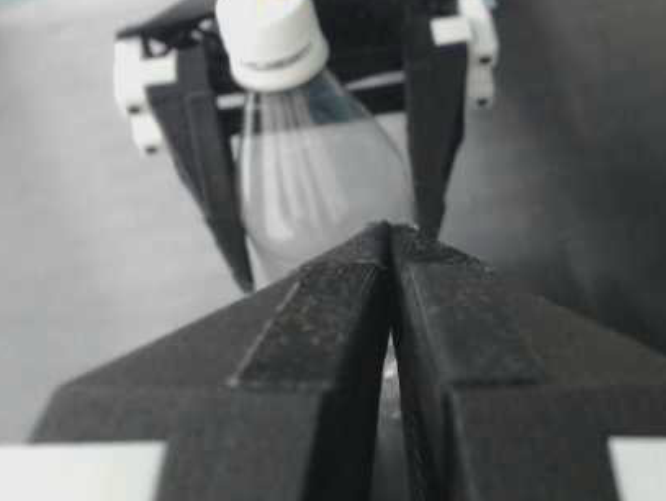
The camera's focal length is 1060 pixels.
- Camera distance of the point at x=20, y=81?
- 673 millimetres
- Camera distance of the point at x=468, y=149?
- 553 millimetres
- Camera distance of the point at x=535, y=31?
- 605 millimetres
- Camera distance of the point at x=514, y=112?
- 566 millimetres
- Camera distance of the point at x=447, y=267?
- 127 millimetres
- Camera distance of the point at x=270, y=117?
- 366 millimetres
